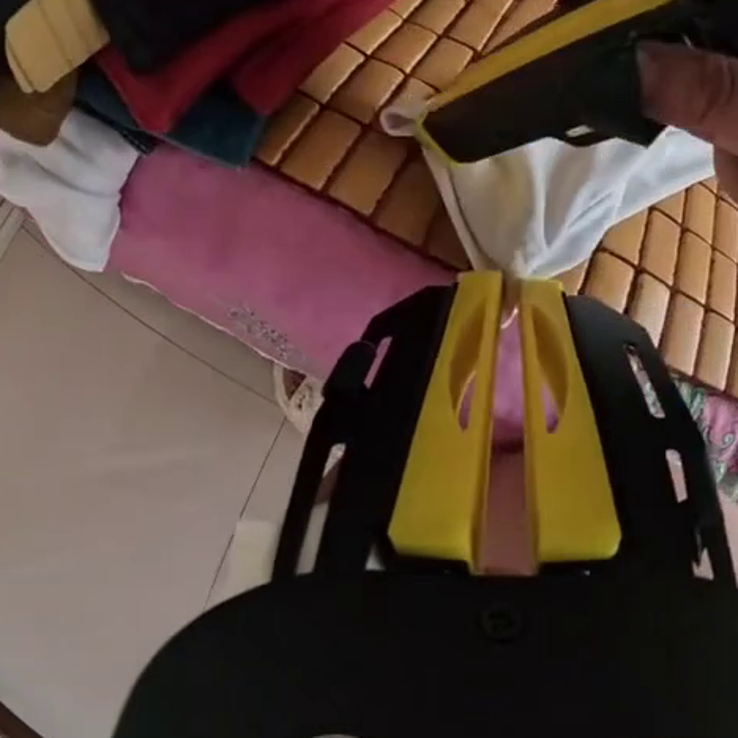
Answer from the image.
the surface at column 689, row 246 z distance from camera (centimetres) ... 19
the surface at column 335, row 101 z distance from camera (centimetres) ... 20
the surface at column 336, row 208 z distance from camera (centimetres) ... 19
